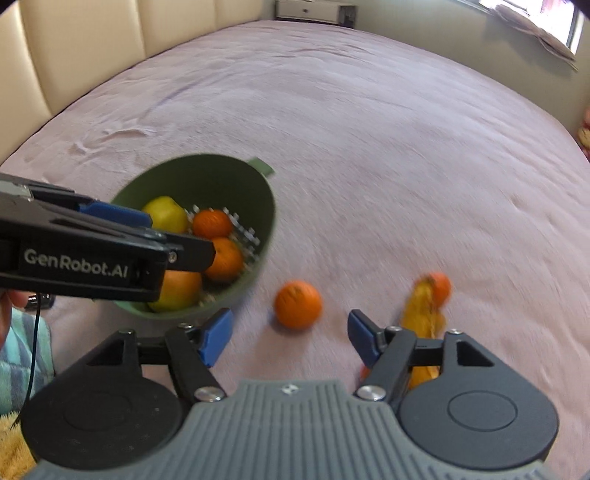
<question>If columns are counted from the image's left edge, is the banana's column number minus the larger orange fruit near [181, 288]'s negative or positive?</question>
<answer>positive</answer>
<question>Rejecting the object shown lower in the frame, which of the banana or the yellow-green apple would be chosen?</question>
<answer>the yellow-green apple</answer>
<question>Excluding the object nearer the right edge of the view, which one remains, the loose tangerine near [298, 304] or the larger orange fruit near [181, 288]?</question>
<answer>the larger orange fruit</answer>
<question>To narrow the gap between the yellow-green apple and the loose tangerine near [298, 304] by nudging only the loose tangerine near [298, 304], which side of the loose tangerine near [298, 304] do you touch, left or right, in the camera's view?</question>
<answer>right</answer>
